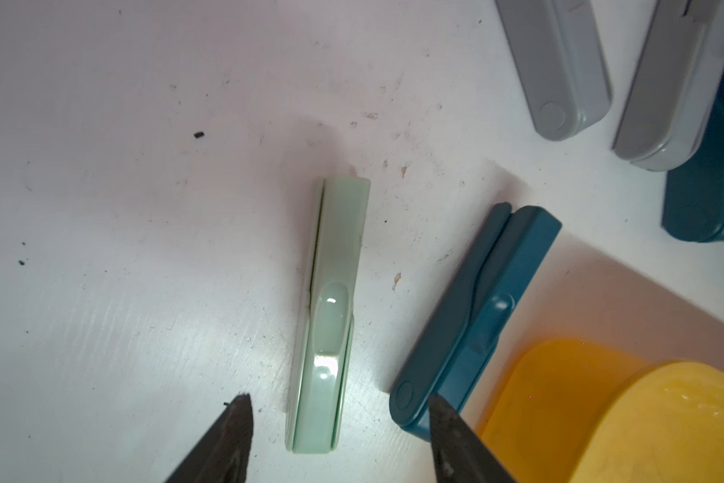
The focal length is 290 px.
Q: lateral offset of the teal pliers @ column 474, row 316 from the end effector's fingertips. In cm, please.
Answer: For the teal pliers @ column 474, row 316: 7.7 cm to the right.
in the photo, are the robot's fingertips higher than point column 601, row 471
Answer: Yes.
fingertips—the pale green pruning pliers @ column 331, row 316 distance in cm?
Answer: Something like 6.0 cm.
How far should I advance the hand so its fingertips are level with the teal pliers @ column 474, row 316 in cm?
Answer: That'd be 6.7 cm.
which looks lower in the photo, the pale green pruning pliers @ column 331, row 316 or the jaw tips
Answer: The jaw tips are lower in the photo.
